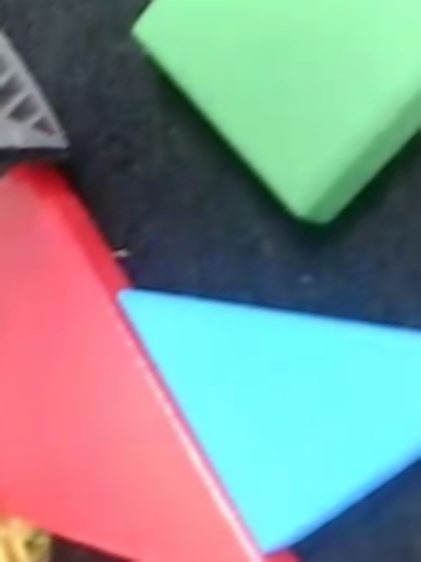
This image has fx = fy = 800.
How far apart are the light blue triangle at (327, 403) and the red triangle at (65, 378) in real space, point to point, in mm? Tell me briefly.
Just about 35mm.
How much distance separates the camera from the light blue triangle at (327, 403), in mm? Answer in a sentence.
It's about 82mm away.
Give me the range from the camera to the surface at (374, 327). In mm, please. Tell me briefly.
Roughly 81mm.
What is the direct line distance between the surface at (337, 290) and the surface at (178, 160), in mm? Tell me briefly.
Around 27mm, point to point.
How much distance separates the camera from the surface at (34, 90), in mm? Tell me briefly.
Somewhere near 104mm.
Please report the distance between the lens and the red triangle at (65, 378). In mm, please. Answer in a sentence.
The depth is 100mm.
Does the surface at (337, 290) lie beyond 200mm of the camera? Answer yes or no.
No
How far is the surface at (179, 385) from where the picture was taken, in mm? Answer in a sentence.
That's 92mm.
